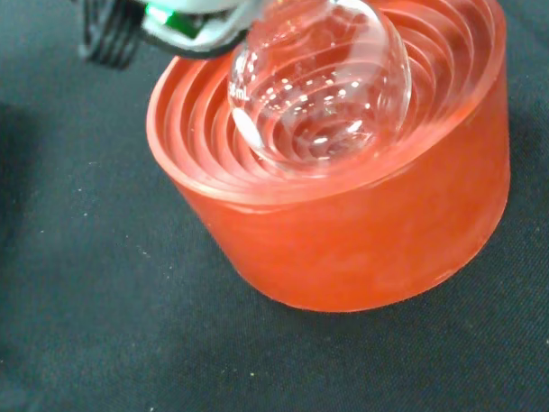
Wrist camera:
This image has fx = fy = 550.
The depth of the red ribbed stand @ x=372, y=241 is 12.7 cm.
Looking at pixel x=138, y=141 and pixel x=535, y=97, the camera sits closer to pixel x=535, y=97.
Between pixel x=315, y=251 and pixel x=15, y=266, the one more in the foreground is pixel x=315, y=251.
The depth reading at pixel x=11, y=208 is 23.5 cm.
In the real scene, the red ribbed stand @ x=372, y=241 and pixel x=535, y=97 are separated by 9.1 cm, point to point.
